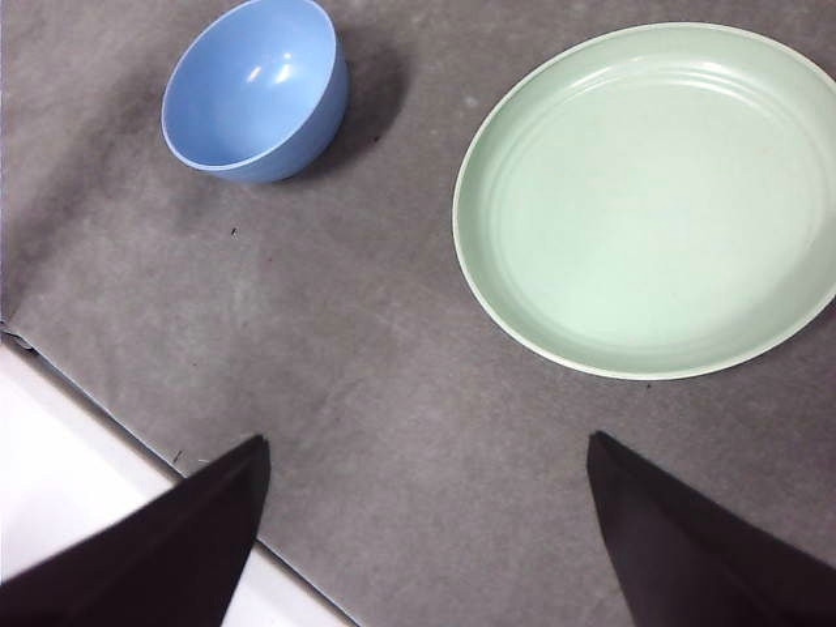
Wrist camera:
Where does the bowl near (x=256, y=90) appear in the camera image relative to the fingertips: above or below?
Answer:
The bowl near (x=256, y=90) appears above the fingertips in the camera image.
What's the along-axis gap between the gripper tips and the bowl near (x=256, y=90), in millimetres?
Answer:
The bowl near (x=256, y=90): 374 millimetres.
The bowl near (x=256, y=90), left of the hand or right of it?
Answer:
The answer is left.
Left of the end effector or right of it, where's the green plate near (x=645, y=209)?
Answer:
Right, no doubt.
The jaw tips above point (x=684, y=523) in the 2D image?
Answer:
Yes.
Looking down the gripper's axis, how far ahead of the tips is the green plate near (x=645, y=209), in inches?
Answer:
8.5 inches.
